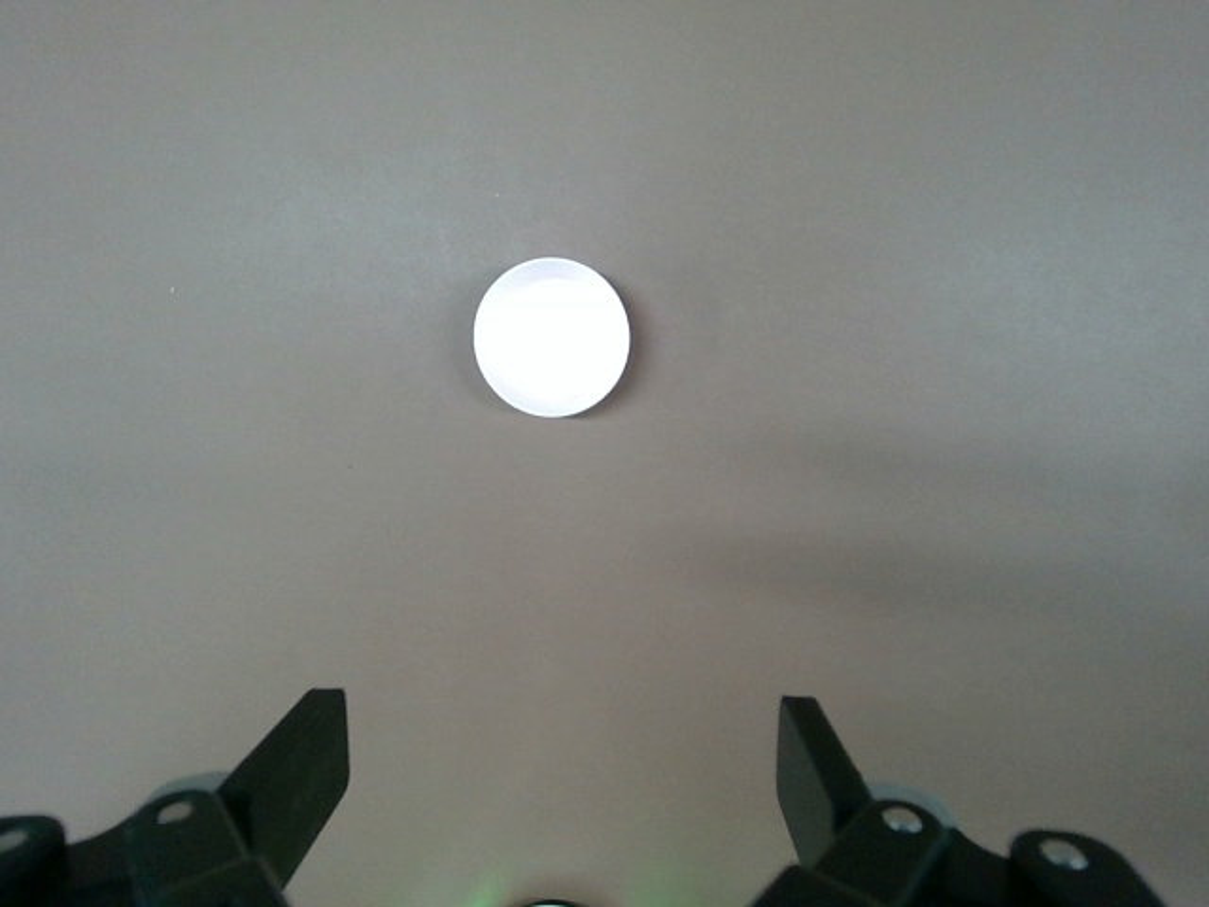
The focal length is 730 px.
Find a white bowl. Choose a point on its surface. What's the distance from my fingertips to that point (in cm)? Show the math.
Where the fingertips would meet: at (564, 738), depth ≈ 16.4 cm
White bowl: at (550, 339), depth ≈ 59.7 cm
Forward = object depth - fingertip depth = 59.7 - 16.4 = 43.3 cm
Right of the fingertips ≈ -3.8 cm
Down from the fingertips ≈ -16.2 cm
Distance = sqrt(forward^2 + right^2 + down^2) = sqrt(43.3^2 + (-3.8)^2 + (-16.2)^2) = 46.4 cm
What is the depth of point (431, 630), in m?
0.65
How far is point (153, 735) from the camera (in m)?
0.68
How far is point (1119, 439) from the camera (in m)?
0.59
